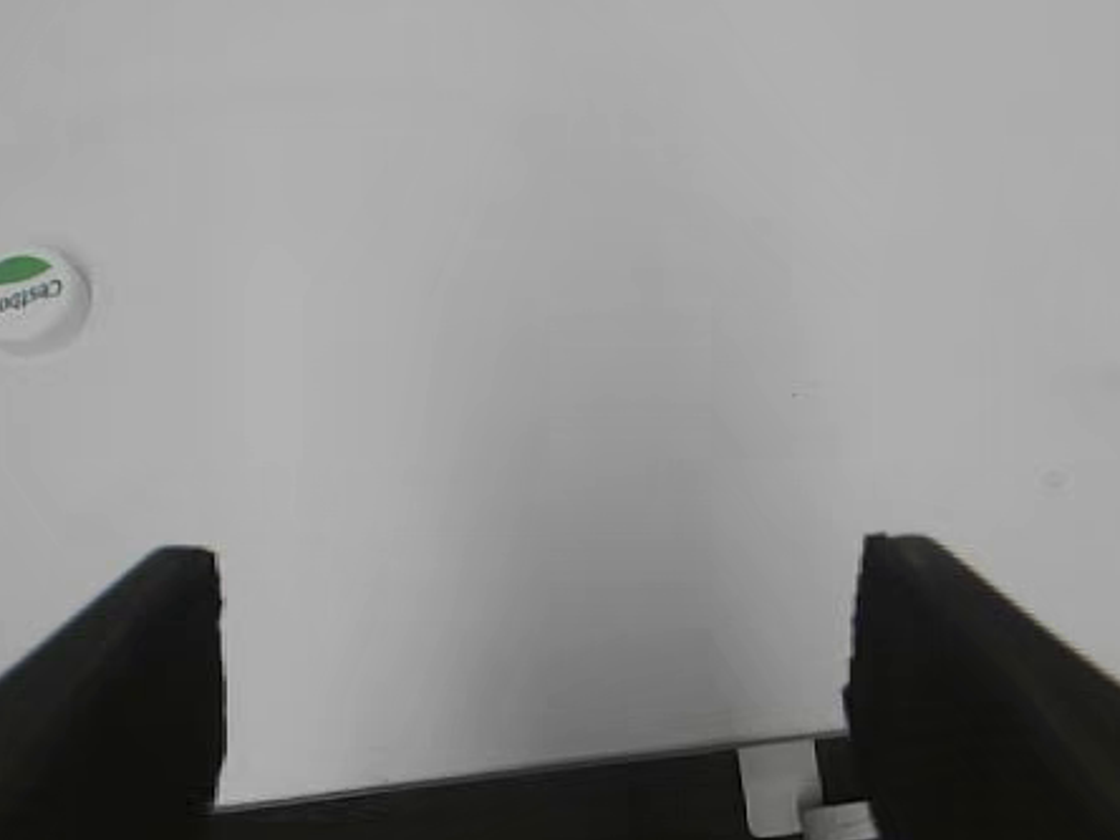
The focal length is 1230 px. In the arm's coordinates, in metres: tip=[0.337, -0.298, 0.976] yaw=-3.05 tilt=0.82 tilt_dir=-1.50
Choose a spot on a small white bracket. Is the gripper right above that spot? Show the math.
Small white bracket: pixel (788, 788)
Where the gripper would land: (515, 789)
Gap right in the picture ≈ 0.078 m
Gap up in the picture ≈ 0.002 m
Picture right, in the arm's axes = (cos(yaw), sin(yaw)) = (cos(-3.05), sin(-3.05)) = (-0.996, -0.091)
Picture up, in the arm's axes = (-sin(yaw), cos(yaw)) = (0.091, -0.996)
Move = gap right · picture right + gap up · picture up = 0.078 · (-0.996, -0.091) + 0.002 · (0.091, -0.996) = (-0.078, -0.009) m
Goal = tip + move = (0.337, -0.298) + (-0.078, -0.009) = (0.259, -0.307) m
Length of the move = √((-0.078)² + (-0.009)²) = 0.079 m
Lined up (within 0.02 m)? 0.079 ≥ 0.02, so no
